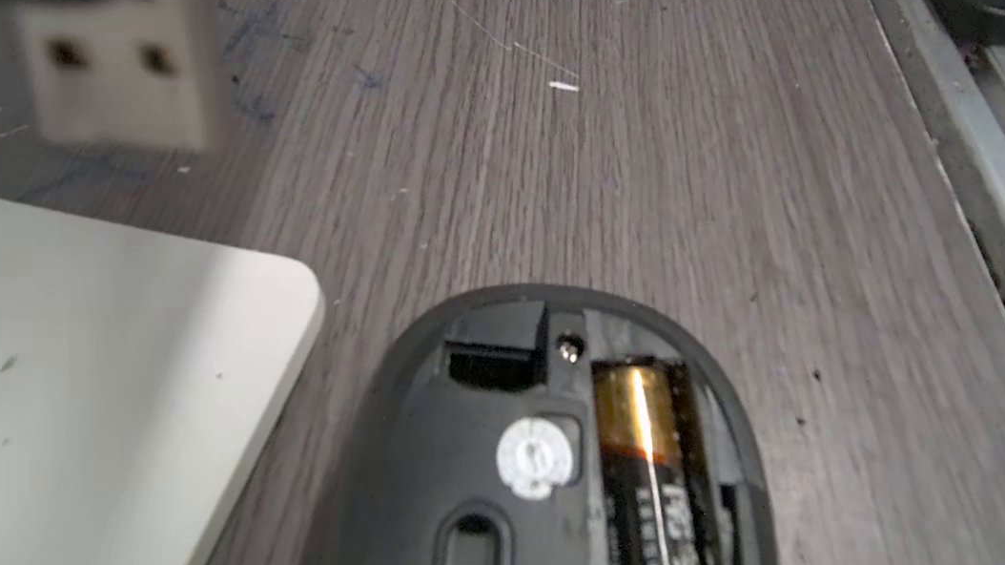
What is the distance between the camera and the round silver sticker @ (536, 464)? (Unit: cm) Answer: approx. 8 cm
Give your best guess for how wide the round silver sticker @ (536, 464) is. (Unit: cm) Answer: approx. 1 cm
